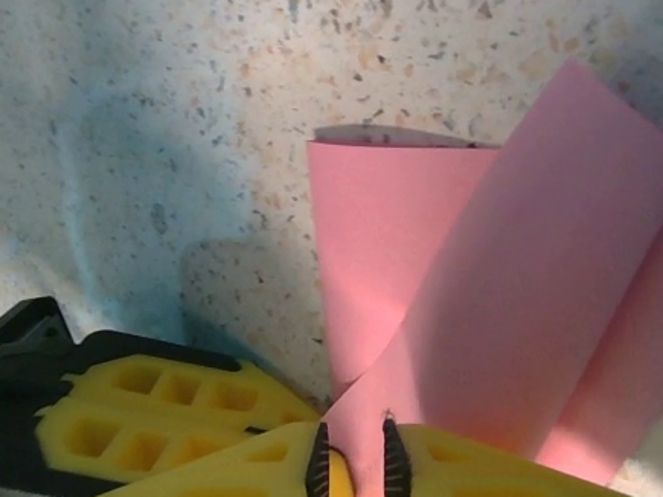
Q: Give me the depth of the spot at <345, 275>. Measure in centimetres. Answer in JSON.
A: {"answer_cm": 12.1}
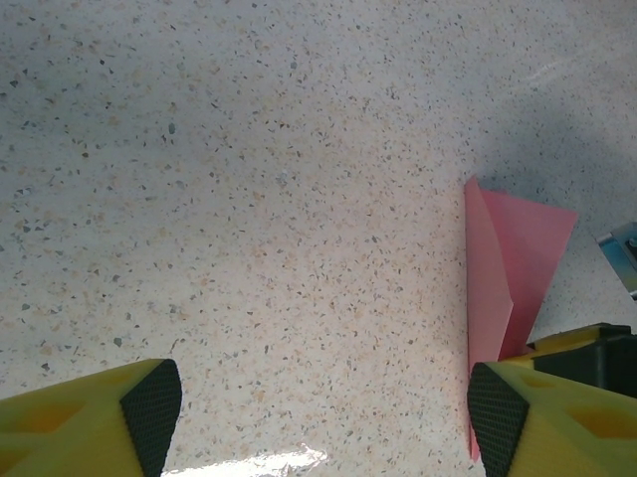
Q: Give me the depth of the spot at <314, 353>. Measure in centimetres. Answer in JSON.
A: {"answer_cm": 22.4}
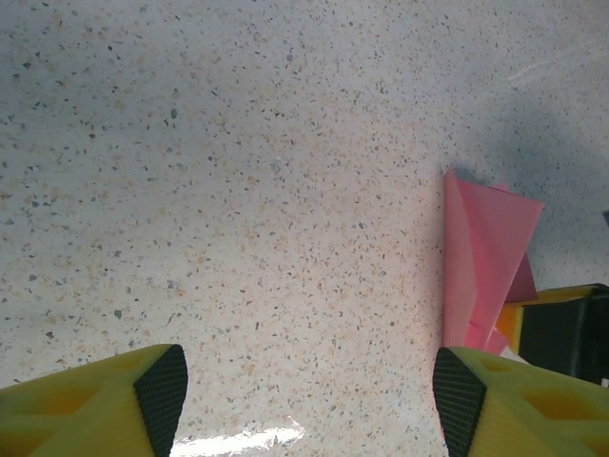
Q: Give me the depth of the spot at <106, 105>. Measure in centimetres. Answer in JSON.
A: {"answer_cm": 17.9}
